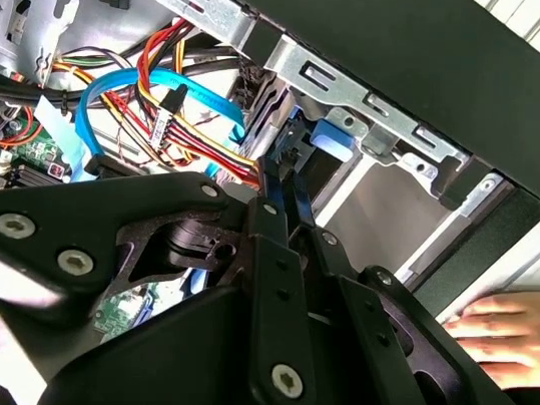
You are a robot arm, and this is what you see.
does the blue carrier @ (332, 137) sit further than 30 centimeters away from the lens
Answer yes or no. Answer: No
Distance, the blue carrier @ (332, 137) to the spot at (186, 182)? Measure in cm. Answer: About 6.6 centimeters
Let me know the depth of the spot at (84, 219). Measure in cm. Answer: About 7.7 centimeters
Camera-to-spot at (50, 27) range? Measure in cm. Answer: About 22.2 centimeters
Quick one: depth of the spot at (116, 223)? Measure in cm. Answer: About 8.0 centimeters
Tell which is farther away: the spot at (186, 182) or the spot at (56, 58). Answer: The spot at (56, 58)
